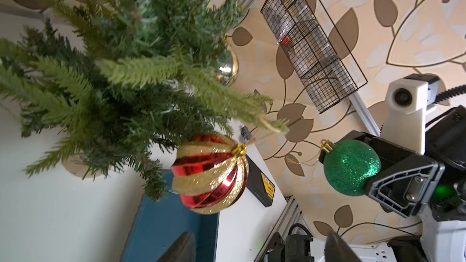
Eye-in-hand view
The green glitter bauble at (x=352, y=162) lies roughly 14 cm from the fingertips.
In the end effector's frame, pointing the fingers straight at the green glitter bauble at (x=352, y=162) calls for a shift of 9 cm to the right and 3 cm down.
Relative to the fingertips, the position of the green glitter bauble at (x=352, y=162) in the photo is higher.
